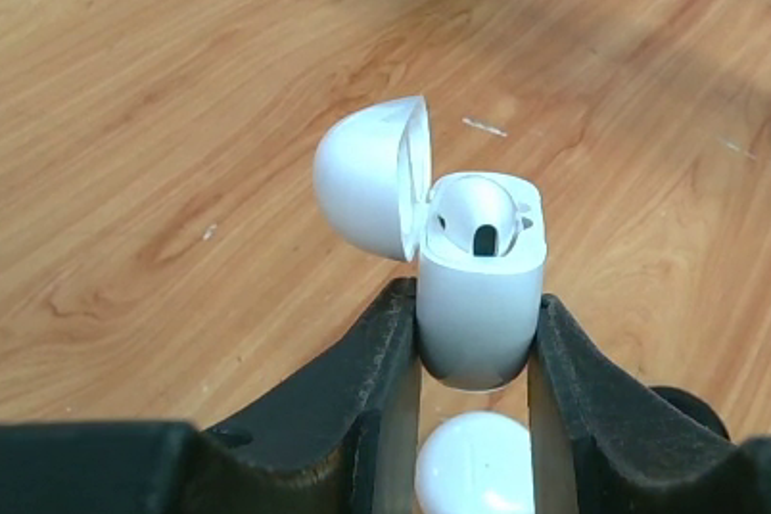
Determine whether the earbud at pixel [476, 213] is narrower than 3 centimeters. yep
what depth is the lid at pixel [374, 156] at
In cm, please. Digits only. 11.7
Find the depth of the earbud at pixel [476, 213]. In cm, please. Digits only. 11.6
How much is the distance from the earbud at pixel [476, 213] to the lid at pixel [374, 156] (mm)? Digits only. 18
